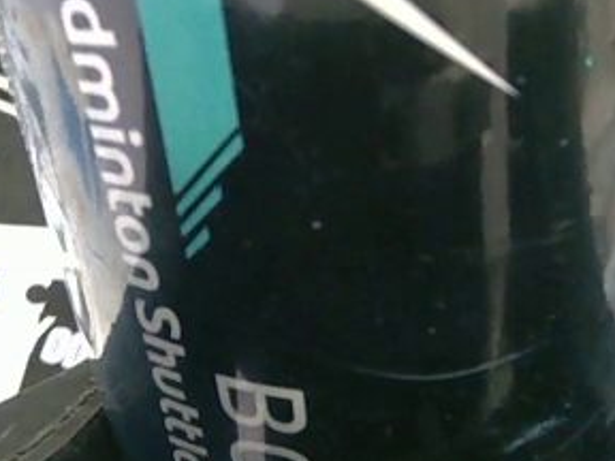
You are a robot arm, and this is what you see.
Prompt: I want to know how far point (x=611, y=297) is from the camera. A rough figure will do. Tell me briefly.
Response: Around 7 cm.

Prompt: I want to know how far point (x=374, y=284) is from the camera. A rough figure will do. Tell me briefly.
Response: Around 6 cm.

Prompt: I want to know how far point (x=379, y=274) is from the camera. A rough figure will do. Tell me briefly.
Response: Around 6 cm.

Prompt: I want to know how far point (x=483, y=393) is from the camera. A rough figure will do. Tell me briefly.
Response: Around 7 cm.

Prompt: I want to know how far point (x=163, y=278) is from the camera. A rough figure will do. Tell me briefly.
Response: Around 7 cm.

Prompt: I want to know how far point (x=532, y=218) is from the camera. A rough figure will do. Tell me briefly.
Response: Around 6 cm.

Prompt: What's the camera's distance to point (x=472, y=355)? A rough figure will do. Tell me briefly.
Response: 7 cm.

